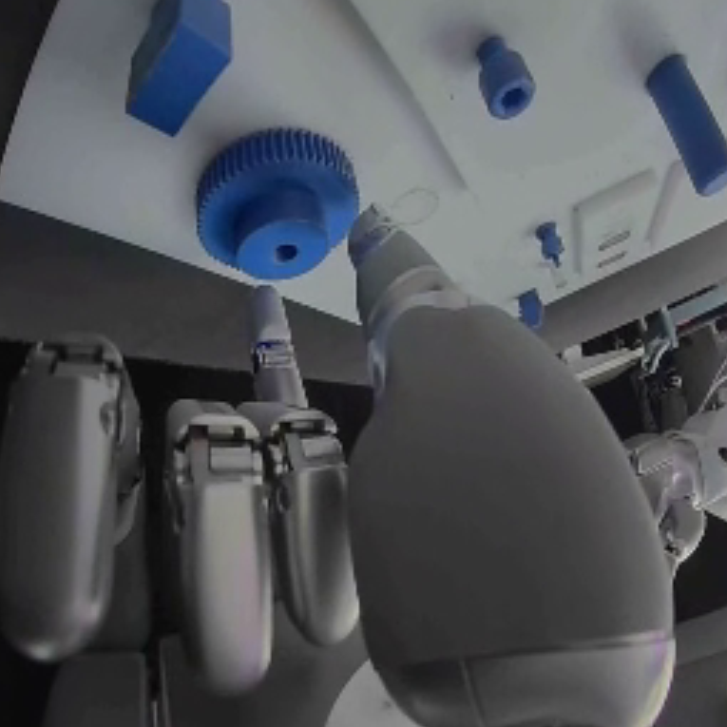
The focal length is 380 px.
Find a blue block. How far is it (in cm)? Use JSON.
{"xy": [181, 44], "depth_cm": 5.5}
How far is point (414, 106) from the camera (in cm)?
11.5
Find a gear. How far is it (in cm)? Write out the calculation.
Pixel: (277, 198)
Opposite edges: (277, 129), (277, 280)
Apparent size = 280 - 129 = 151 px
True size ~ 4.8 cm
Depth = focal length * true size / apparent size = 380 * 4.8 / 151 = 12.1 cm
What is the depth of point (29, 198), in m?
0.095
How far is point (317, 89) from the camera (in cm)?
10.1
